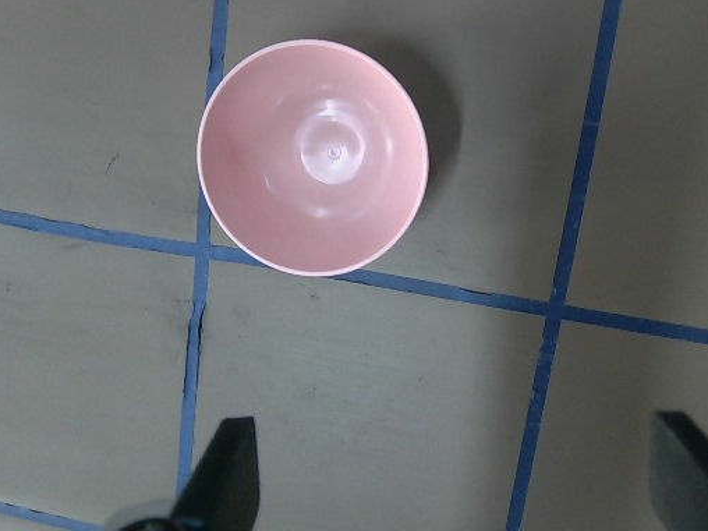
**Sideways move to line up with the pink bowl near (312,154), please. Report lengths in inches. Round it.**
left by 3 in

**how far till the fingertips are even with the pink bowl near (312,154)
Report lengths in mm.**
~263 mm

